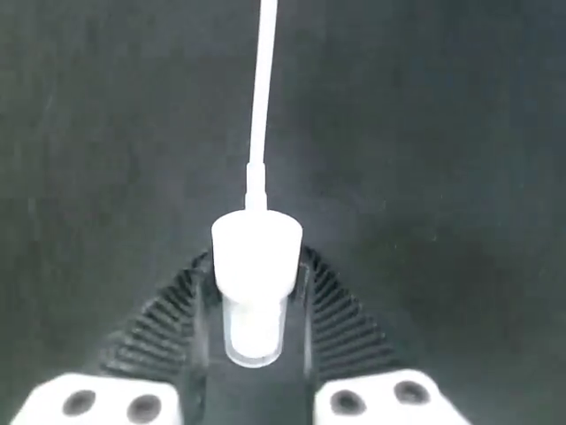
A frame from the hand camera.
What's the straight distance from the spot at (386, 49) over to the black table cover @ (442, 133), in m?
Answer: 0.041
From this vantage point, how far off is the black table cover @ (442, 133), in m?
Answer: 0.167
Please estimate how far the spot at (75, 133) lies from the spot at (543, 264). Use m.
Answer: 0.211
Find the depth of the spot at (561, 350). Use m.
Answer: 0.184
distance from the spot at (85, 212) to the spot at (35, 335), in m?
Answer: 0.067
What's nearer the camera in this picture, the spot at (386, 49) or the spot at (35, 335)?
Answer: spot at (386, 49)
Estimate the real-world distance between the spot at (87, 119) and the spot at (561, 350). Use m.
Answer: 0.236
